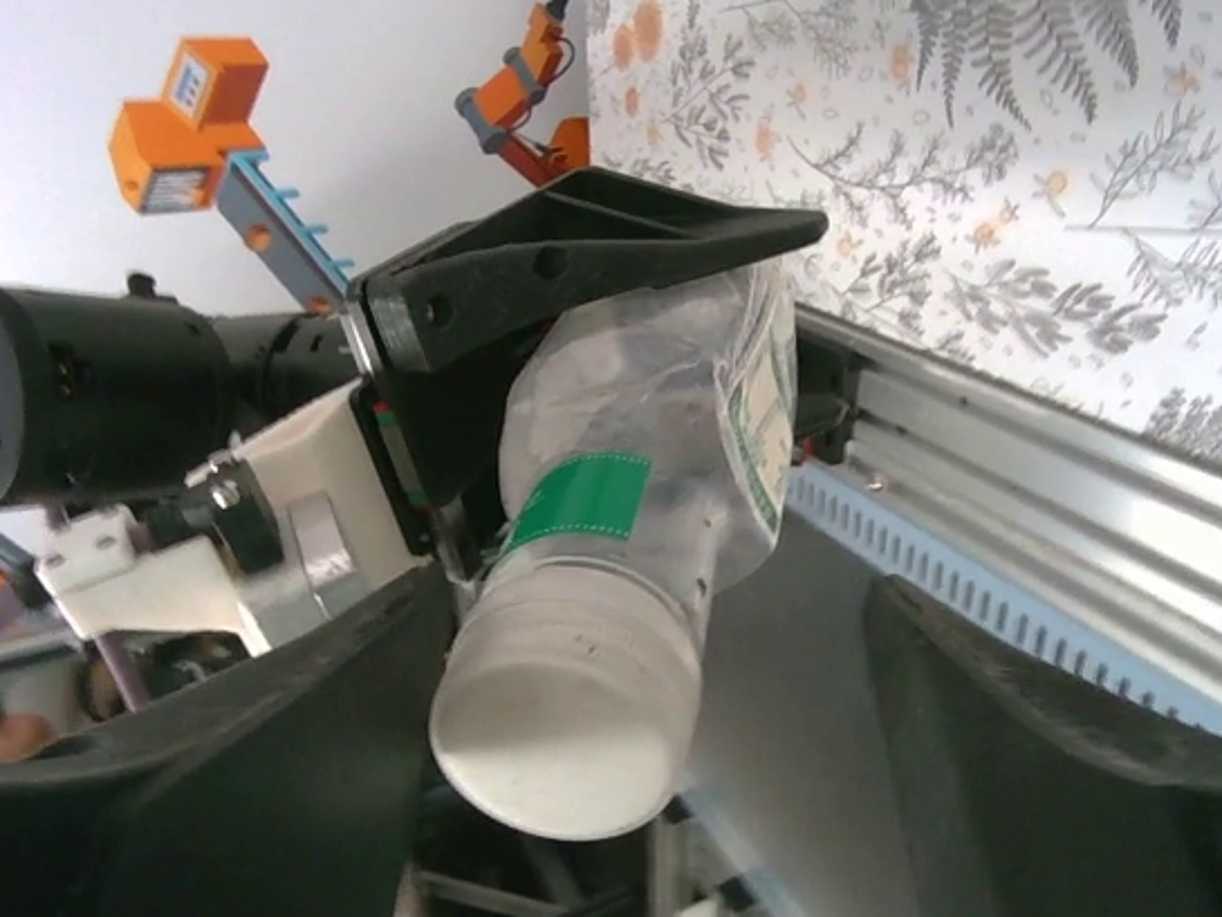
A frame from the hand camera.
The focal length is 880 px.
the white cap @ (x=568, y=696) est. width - 3.6 cm
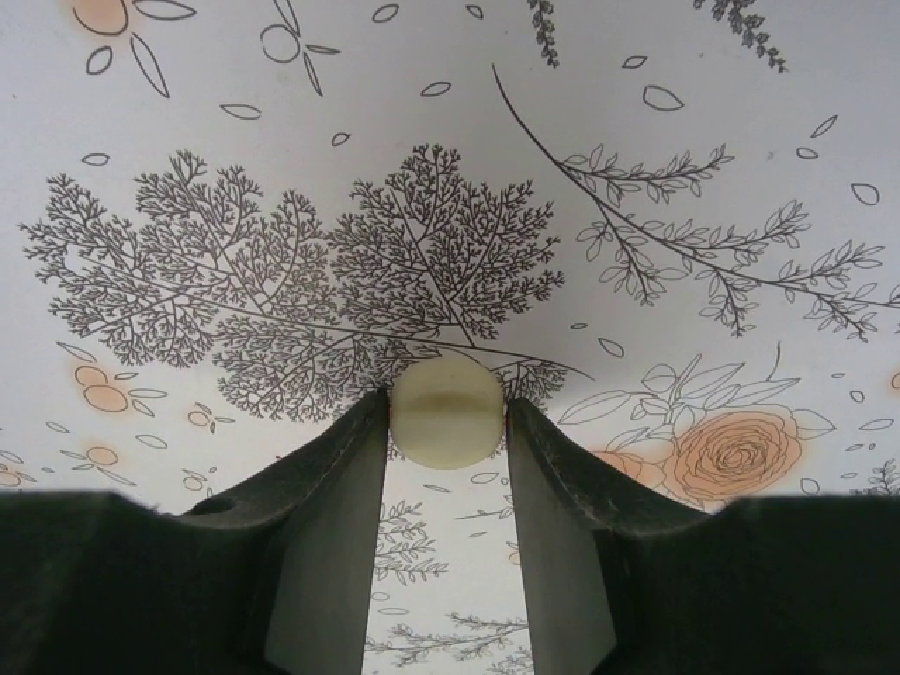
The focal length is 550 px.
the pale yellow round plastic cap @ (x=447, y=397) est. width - 2.8 cm
